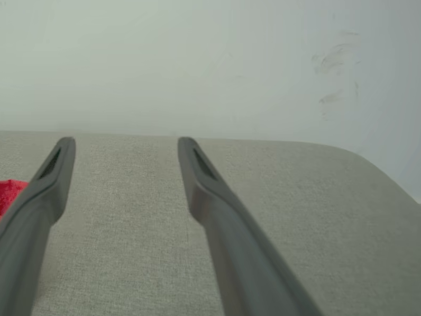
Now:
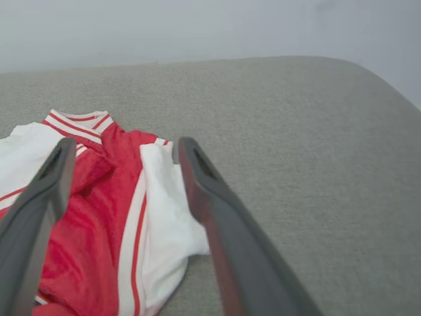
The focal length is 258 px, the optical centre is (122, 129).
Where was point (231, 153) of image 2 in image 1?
hidden
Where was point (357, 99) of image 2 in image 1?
[359, 188]
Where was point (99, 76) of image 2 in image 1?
[128, 145]
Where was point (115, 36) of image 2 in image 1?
[140, 108]
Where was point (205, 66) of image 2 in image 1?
[222, 145]
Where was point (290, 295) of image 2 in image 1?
on the gripper
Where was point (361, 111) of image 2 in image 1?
[363, 200]
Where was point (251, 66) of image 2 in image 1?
[263, 150]
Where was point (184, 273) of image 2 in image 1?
out of view
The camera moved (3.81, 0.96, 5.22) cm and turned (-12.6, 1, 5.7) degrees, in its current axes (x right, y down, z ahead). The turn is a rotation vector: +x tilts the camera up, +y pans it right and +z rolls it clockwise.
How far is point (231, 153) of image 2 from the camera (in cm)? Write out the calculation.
Same point in image 1: hidden, so can't triangulate
Depth ≈ 25.8 cm
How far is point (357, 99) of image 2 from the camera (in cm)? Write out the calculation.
Same point in image 1: (359, 188)
Lens distortion: too large to triangulate
Depth ≈ 30.9 cm
